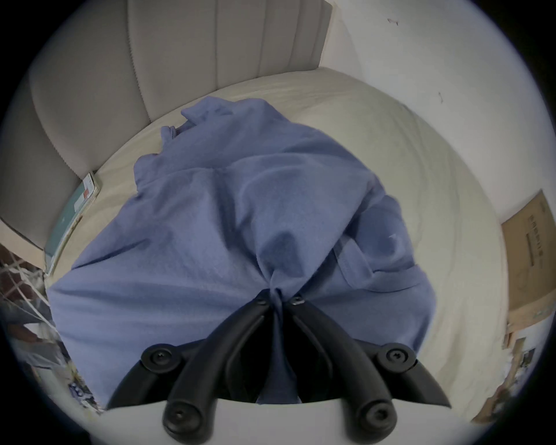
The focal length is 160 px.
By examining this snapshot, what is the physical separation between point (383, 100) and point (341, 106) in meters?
0.339

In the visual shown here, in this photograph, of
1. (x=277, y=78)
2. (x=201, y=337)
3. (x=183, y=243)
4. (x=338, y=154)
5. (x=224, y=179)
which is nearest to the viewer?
(x=201, y=337)

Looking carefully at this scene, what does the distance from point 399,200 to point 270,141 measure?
17.2 centimetres

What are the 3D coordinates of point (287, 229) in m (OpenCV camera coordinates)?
(0.006, 0.004, 0.106)

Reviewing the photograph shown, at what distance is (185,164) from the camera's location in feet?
0.468

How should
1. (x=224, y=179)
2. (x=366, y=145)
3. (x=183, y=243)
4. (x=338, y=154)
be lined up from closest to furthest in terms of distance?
(x=183, y=243), (x=224, y=179), (x=338, y=154), (x=366, y=145)

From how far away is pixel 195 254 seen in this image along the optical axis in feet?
0.351

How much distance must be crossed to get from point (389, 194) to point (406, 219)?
37 millimetres

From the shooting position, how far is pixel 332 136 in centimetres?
20.2

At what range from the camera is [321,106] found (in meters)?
0.250

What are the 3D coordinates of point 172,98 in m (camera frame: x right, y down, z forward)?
(-0.189, -0.224, 0.199)

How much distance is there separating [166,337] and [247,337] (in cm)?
7.8

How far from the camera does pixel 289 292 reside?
98 millimetres

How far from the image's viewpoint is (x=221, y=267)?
0.105 metres

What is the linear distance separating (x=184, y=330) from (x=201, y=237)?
0.070 metres

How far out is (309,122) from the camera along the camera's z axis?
0.211 meters

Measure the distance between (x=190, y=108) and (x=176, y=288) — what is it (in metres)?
0.246

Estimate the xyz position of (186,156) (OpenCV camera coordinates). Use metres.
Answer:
(-0.095, -0.070, 0.145)

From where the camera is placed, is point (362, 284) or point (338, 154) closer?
point (362, 284)

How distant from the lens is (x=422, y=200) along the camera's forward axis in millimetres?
182

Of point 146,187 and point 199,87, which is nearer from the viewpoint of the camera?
point 146,187

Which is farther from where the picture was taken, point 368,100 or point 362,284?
point 368,100

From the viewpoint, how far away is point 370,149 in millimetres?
206
